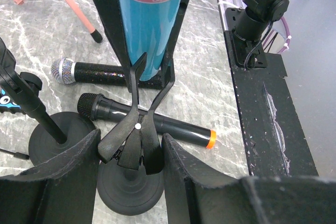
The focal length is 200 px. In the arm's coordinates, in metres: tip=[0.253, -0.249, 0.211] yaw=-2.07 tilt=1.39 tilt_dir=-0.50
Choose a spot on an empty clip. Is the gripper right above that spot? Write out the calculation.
Empty clip: pixel (5, 69)
Where the gripper would land: (132, 136)
Error right in the picture: about -0.121 m
Error up in the picture: about 0.066 m
Picture right, in the arm's axes = (cos(yaw), sin(yaw)) = (cos(-2.07), sin(-2.07)) = (-0.479, -0.878)
Picture up, in the arm's axes = (-sin(yaw), cos(yaw)) = (0.878, -0.479)
Move = error right * picture right + error up * picture up = -0.121 * (-0.479, -0.878) + 0.066 * (0.878, -0.479) = (0.116, 0.075) m
New position = tip + move = (0.253, -0.249) + (0.116, 0.075) = (0.369, -0.174) m
Length of the move = sqrt(0.116^2 + 0.075^2) = 0.138 m
Lined up (within 0.02 m)? 0.138 >= 0.02, so no
